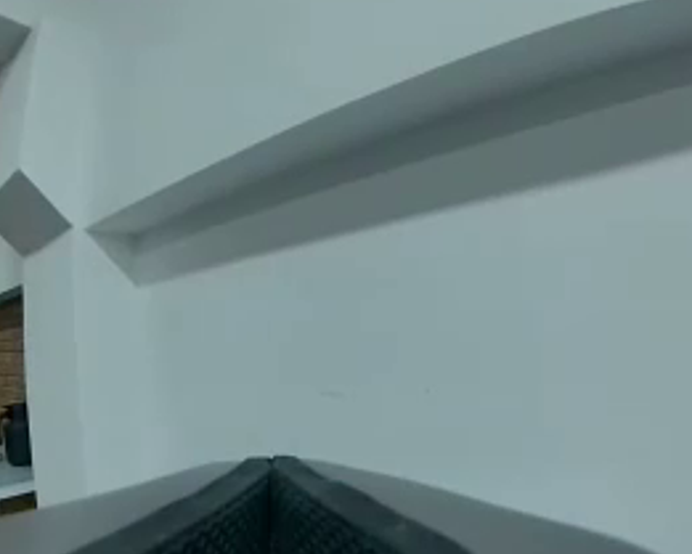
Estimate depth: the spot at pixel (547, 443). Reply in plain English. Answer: Seen from the camera, the spot at pixel (547, 443) lies at a depth of 56.9 centimeters.
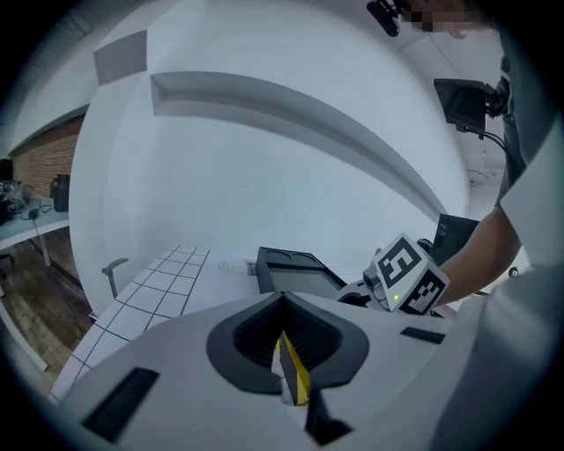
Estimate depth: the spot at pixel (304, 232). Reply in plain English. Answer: Seen from the camera, the spot at pixel (304, 232) lies at a depth of 73.0 centimeters.
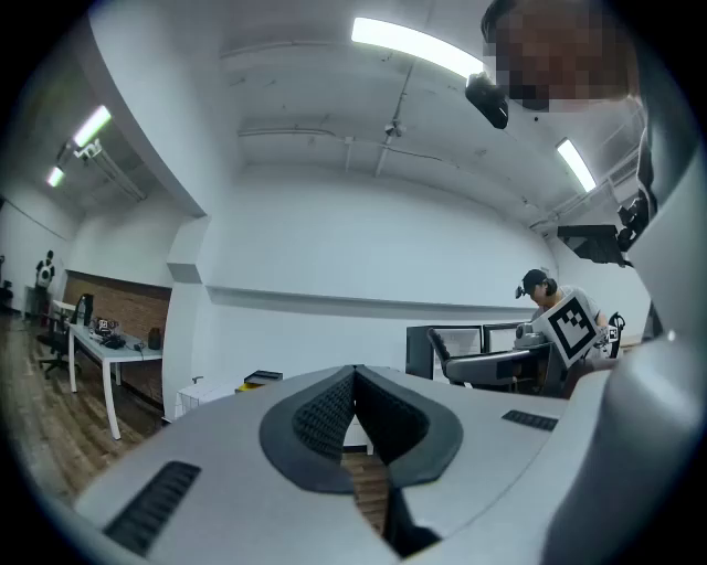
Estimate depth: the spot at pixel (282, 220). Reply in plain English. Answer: Seen from the camera, the spot at pixel (282, 220) lies at a depth of 158.1 centimeters.
